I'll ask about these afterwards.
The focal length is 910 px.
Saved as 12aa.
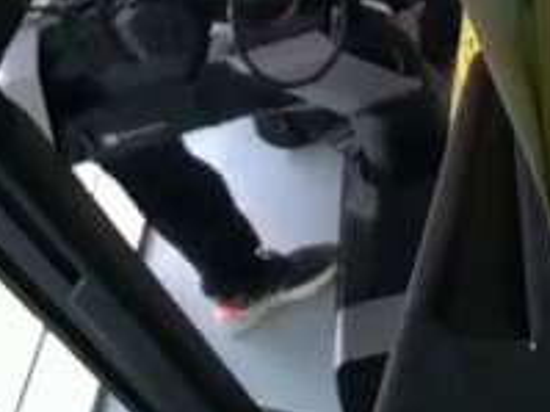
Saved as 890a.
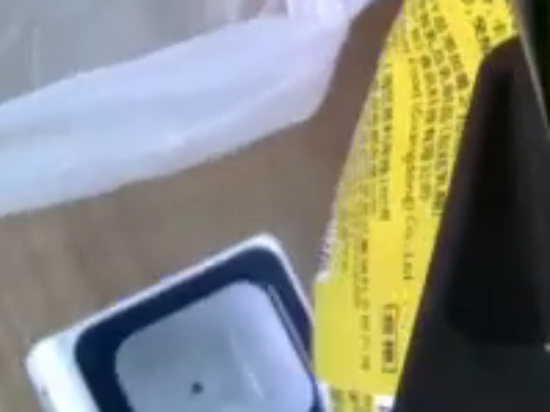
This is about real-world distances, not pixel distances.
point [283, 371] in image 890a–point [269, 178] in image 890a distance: 111 millimeters
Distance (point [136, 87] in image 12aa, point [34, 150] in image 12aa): 391 millimeters
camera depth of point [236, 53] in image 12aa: 701 millimeters
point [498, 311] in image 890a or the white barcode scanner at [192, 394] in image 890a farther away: the white barcode scanner at [192, 394] in image 890a
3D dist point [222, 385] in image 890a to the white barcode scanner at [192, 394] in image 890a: 13 millimeters
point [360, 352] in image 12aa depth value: 669 millimeters
